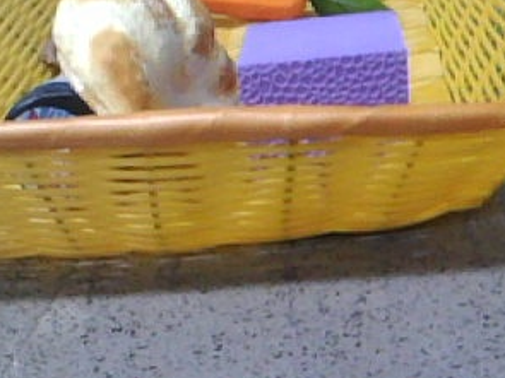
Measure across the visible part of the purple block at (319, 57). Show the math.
Actual span ≈ 5.9 cm
Opposite edges: (240, 57), (406, 57)
Span in pixels = 406 − 240 = 166 px
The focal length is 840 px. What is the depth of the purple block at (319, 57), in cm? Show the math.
Depth = focal length × actual span / span in pixels = 840 × 5.9 / 166 = 29.9 cm
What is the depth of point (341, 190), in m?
0.289
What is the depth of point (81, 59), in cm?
29.6
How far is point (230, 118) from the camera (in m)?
0.257
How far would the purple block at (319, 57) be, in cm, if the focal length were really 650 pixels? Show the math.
Depth = focal length × actual span / span in pixels = 650 × 5.9 / 166 = 23.1 cm
